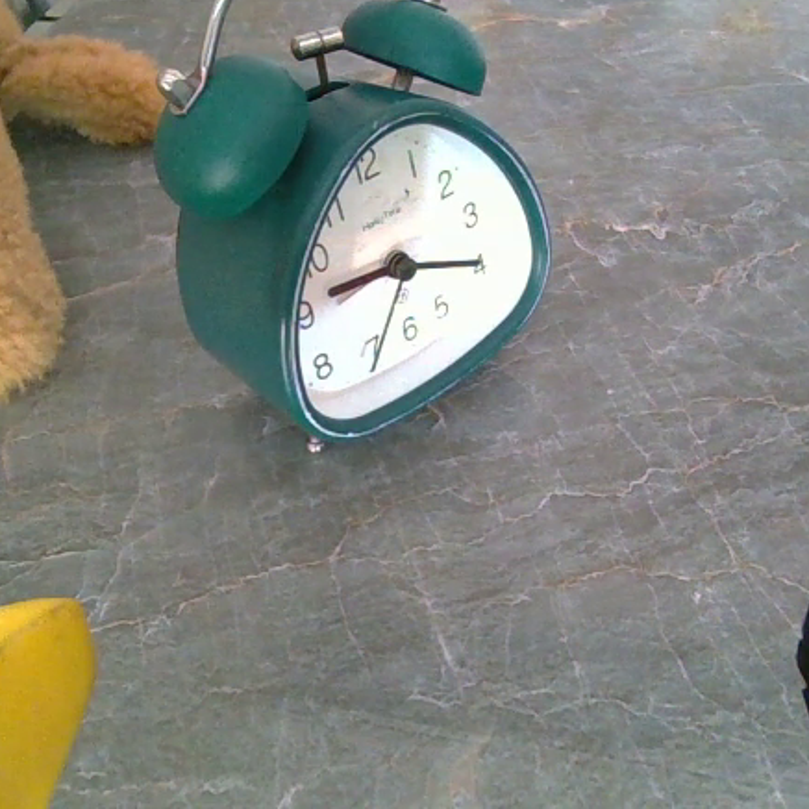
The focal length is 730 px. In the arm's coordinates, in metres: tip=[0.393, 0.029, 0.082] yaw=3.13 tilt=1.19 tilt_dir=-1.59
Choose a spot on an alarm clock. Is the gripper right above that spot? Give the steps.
Alarm clock: at (363, 254)
Where the gripper would land: (437, 777)
Gap right in the picture ≈ -0.017 m
Gap up in the picture ≈ 0.098 m
Picture right, in the arm's axes = (cos(yaw), sin(yaw)) = (cos(3.13), sin(3.13)) = (-1.000, 0.012)
Picture up, in the arm's axes = (-sin(yaw), cos(yaw)) = (-0.012, -1.000)
Move = gap right * picture right + gap up * picture up = -0.017 * (-1.000, 0.012) + 0.098 * (-0.012, -1.000) = (0.016, -0.098) m
Goal = tip + move = (0.393, 0.029) + (0.016, -0.098) = (0.409, -0.069) m
Length of the move = sqrt(0.016^2 + (-0.098)^2) = 0.099 m
Lined up (within 0.02 m)? 0.099 >= 0.02, so no
